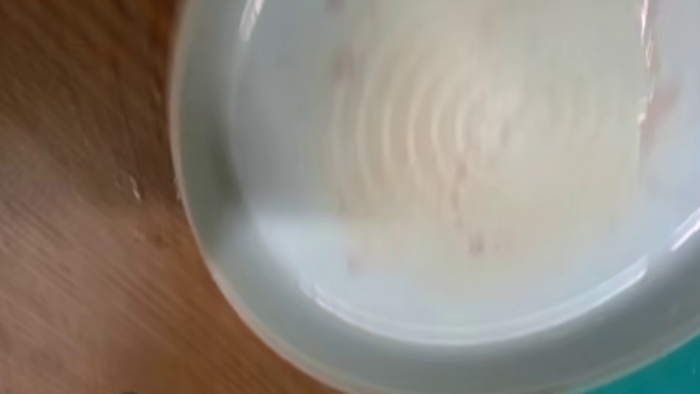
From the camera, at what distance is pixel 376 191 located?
0.166 metres

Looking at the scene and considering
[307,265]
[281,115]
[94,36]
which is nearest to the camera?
[94,36]

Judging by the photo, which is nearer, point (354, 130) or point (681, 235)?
point (354, 130)

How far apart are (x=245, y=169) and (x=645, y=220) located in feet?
0.438

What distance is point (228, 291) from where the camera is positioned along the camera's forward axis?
161mm

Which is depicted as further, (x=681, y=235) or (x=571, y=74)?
(x=681, y=235)

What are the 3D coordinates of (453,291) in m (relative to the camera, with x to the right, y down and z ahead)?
(0.035, 0.033, 0.186)

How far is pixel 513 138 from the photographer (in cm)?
16.8

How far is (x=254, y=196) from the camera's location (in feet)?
0.517

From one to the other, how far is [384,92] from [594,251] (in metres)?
0.095

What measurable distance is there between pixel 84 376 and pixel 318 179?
0.107m

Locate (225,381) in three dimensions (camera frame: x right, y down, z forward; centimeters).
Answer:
(-4.6, 6.7, 18.7)

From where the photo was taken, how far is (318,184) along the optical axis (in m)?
0.161

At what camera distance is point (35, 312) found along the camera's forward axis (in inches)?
6.22

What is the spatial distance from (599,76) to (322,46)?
82 millimetres

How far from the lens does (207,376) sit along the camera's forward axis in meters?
0.184

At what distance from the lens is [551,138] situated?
0.559ft

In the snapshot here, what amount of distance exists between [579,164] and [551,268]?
0.038 m

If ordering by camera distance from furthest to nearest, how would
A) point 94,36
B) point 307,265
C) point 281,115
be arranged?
point 307,265
point 281,115
point 94,36

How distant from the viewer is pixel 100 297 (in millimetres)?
161

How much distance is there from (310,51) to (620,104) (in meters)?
0.096

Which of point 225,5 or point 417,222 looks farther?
point 417,222

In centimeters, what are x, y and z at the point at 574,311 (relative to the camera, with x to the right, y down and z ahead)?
(7.9, 4.0, 19.3)
